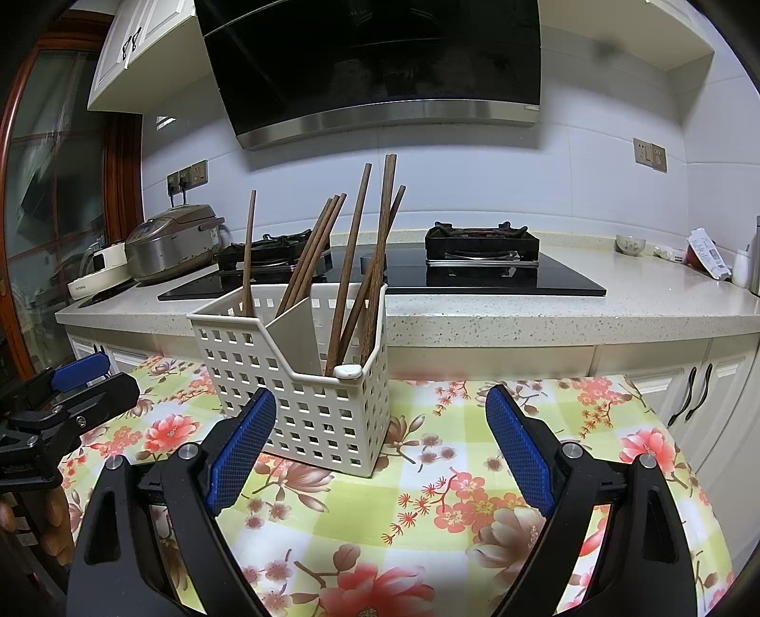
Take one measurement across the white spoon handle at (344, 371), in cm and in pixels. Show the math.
Physical size ≈ 1.8 cm
Edge pixels: (333, 371), (362, 371)
Size in the image = 362 − 333 = 29 px
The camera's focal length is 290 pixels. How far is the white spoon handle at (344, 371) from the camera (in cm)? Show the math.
Distance = focal length × physical size / size in the image = 290 × 1.8 / 29 = 18.0 cm
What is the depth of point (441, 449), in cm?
24.9
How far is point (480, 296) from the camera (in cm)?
34.9
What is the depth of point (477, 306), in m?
0.31
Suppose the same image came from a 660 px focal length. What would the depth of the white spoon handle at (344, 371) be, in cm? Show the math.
Distance = focal length × physical size / size in the image = 660 × 1.8 / 29 = 41.0 cm
